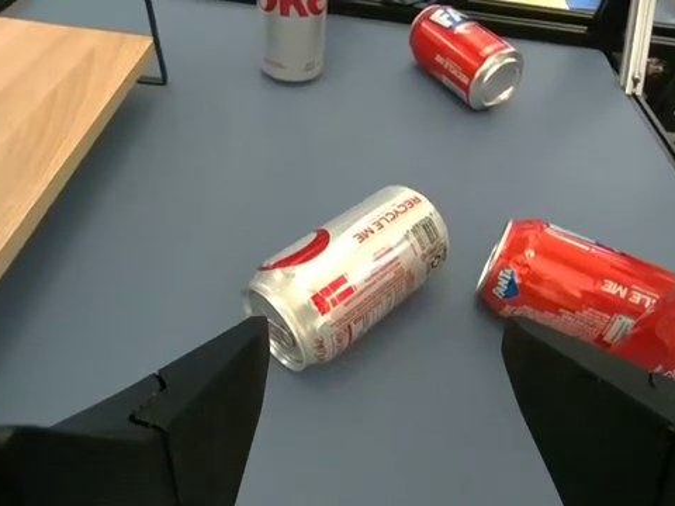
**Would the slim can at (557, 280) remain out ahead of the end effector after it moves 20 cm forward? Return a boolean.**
false

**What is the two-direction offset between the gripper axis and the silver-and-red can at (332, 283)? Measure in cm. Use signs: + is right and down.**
(-1.7, 3.6)

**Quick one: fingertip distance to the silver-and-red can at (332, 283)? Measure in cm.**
12.3

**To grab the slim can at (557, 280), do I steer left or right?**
right

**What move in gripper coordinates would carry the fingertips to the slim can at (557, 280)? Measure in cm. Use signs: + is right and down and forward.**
(11.0, 4.4, 14.1)

